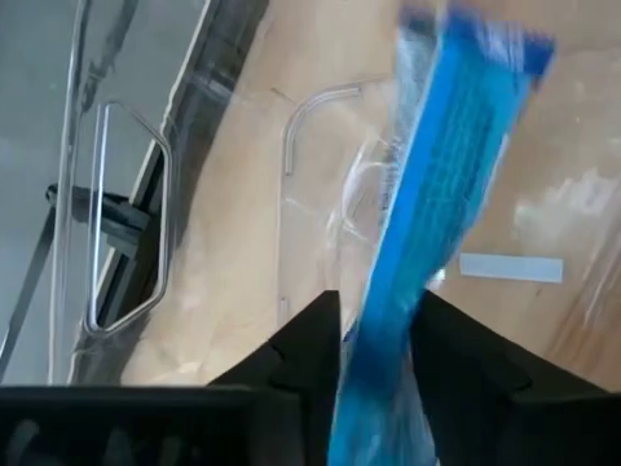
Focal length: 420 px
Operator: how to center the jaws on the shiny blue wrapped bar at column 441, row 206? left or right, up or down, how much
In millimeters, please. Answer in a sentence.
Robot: Translate 14 mm right and 29 mm up.
